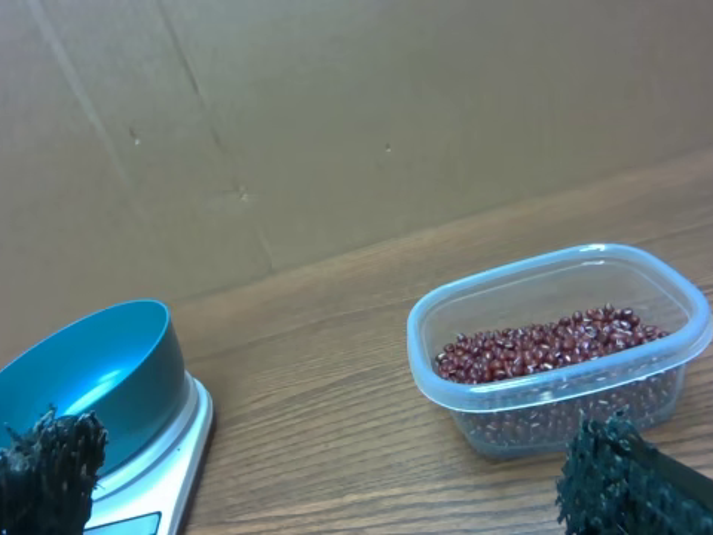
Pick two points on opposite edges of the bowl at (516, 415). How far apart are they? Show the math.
Physical size: about 15.1 cm
Edges: (417, 385), (710, 312)
Apparent size = sqrt((710 - 417)^2 + (385 - 312)^2) = 302 px
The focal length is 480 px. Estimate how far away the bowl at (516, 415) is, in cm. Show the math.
Distance from the camera = focal length * physical size / apparent size = 480 * 15.1 / 302 = 24.0 cm
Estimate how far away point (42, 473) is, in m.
0.077
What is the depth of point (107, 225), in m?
0.642
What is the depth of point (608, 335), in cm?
29.7
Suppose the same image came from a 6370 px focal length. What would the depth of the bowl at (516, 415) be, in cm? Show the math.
Distance from the camera = focal length * physical size / apparent size = 6370 * 15.1 / 302 = 318.5 cm
